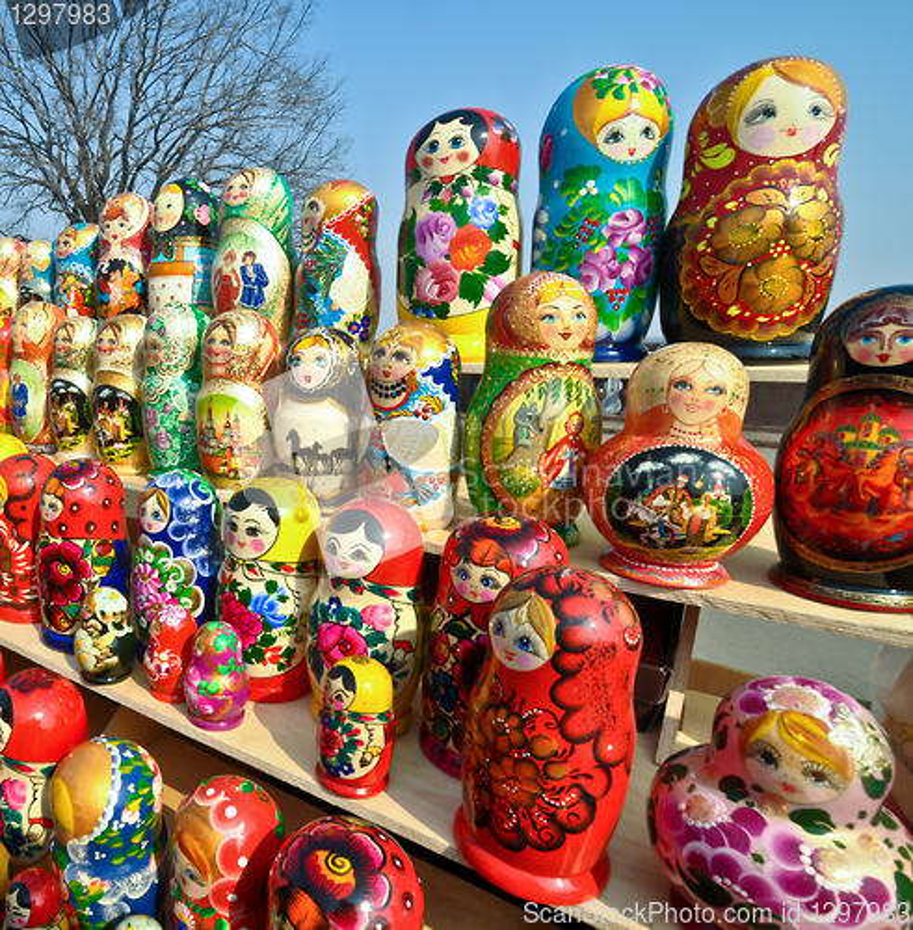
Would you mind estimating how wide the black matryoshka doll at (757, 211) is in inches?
4.6 in
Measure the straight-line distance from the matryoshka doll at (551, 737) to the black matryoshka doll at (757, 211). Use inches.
15.3 in
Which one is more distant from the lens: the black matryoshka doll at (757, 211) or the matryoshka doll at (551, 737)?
the black matryoshka doll
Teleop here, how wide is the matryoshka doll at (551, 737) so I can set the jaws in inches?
3.7 in
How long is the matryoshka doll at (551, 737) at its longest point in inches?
7.4 in
